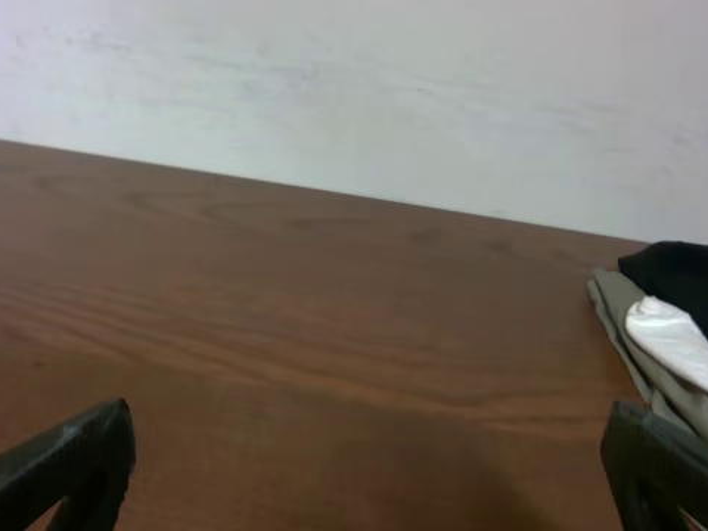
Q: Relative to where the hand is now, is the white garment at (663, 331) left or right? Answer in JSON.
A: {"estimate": "right"}
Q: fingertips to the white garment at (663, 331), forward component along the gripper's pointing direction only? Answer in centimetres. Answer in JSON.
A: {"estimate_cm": 25.0}
